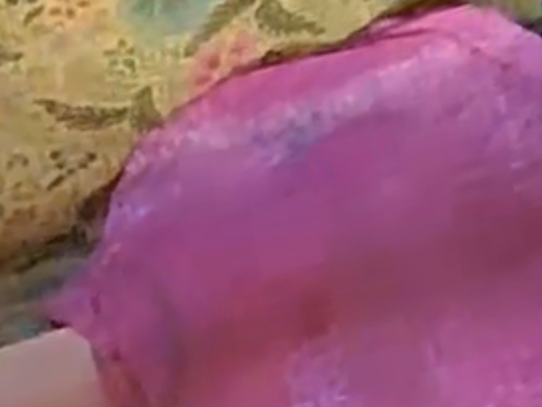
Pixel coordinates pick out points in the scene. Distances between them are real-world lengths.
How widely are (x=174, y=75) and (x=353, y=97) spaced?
123mm

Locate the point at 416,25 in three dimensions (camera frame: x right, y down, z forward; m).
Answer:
(0.099, -0.122, 0.878)

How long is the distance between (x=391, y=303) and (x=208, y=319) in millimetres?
112

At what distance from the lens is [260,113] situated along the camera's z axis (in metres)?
0.850

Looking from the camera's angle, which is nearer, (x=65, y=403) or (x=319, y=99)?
(x=65, y=403)

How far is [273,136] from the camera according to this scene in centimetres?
84.5

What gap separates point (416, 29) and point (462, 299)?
0.709ft

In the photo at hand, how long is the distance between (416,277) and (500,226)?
2.79 inches

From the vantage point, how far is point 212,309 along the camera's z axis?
785 millimetres

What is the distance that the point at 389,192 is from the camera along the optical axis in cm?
81.3

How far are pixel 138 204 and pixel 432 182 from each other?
192 mm

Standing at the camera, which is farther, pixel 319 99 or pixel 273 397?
pixel 319 99

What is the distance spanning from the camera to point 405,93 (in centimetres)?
86.5

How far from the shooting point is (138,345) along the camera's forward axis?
784mm

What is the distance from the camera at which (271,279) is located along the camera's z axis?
2.569 feet

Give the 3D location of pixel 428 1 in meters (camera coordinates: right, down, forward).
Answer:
(0.109, -0.141, 0.886)

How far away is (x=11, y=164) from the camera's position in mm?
816

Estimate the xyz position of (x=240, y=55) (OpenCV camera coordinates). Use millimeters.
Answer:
(-19, -95, 834)

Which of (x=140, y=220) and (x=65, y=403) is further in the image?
(x=140, y=220)

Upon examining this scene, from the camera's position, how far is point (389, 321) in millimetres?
744

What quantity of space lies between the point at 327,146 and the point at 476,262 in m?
0.132
